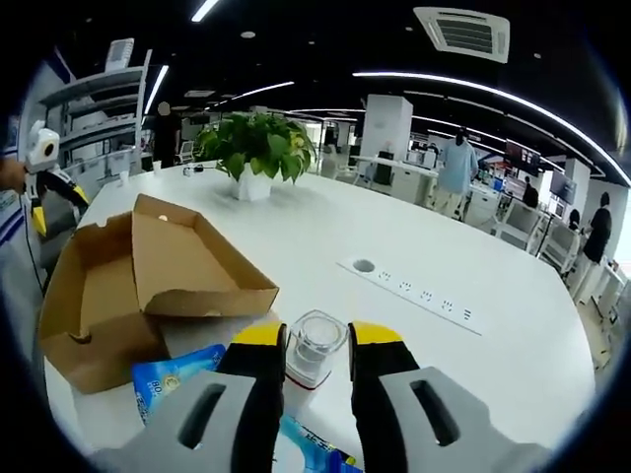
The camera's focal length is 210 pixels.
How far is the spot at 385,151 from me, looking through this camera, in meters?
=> Roughly 4.794m from the viewpoint.
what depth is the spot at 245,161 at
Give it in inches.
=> Around 21.4in.
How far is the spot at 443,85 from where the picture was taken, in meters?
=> Roughly 2.917m from the viewpoint.
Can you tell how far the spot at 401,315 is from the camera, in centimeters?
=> Roughly 26.4cm.
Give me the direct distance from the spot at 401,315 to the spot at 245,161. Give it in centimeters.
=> I'd say 53.6cm.
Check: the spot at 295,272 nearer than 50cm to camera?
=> Yep
